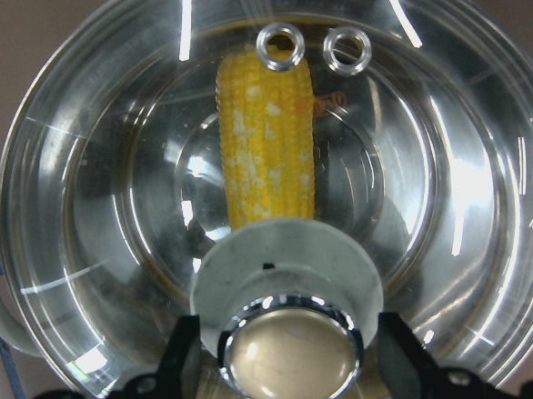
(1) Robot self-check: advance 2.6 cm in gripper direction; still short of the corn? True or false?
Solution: True
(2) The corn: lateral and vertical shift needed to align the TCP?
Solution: Left: 0.7 cm / up: 8.8 cm
